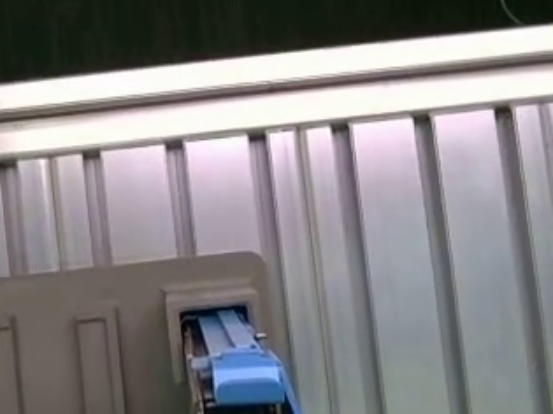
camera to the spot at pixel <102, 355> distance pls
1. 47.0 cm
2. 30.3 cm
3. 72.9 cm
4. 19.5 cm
2
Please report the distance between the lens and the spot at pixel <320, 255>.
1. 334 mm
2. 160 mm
1
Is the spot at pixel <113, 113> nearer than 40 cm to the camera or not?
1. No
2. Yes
2
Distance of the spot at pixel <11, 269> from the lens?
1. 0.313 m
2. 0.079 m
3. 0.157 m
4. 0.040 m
1
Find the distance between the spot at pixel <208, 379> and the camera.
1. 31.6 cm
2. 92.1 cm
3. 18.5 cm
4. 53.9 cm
3
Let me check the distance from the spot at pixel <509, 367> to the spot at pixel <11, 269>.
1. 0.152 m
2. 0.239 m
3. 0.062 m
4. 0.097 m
2
